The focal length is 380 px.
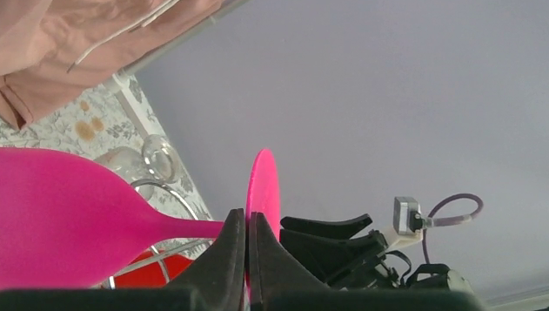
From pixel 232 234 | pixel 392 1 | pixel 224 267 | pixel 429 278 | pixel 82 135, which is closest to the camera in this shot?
pixel 224 267

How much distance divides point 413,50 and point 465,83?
0.125 metres

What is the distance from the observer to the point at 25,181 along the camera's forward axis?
126 millimetres

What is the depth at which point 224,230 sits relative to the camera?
0.376 ft

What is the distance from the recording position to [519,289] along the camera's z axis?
89.7 centimetres

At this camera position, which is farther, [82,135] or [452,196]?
[452,196]

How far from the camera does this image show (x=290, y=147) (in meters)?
0.910

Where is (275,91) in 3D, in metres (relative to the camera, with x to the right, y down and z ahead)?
(0.001, -0.150, 0.883)

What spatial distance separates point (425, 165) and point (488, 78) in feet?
0.699

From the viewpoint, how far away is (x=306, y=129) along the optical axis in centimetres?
89.1

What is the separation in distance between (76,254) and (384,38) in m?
0.793

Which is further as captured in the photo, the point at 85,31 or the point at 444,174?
the point at 444,174

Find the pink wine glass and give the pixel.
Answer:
(14,217)

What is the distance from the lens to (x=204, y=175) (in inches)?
38.41

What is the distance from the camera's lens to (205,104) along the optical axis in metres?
0.925

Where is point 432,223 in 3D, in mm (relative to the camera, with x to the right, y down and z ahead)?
(205, 89, 493)

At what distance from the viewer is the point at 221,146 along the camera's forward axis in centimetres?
94.6

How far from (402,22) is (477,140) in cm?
29.6
